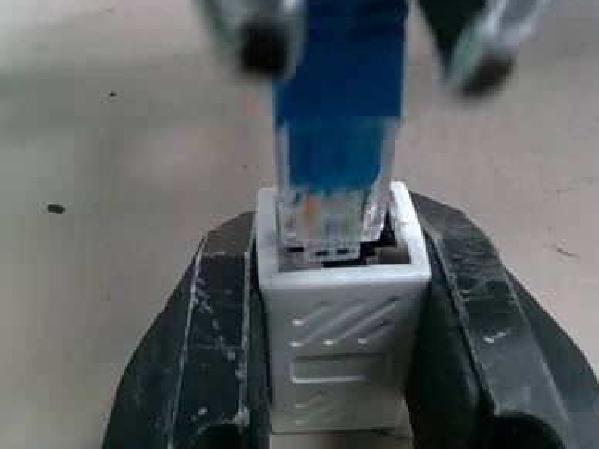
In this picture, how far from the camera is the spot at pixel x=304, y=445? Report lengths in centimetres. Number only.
9.3
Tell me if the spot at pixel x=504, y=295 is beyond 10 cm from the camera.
nope
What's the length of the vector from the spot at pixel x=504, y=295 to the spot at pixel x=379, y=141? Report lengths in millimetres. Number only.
23
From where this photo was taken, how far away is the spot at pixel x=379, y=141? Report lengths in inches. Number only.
2.5
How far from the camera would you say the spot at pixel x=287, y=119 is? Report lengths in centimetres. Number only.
6.2
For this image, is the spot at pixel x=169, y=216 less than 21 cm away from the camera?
yep
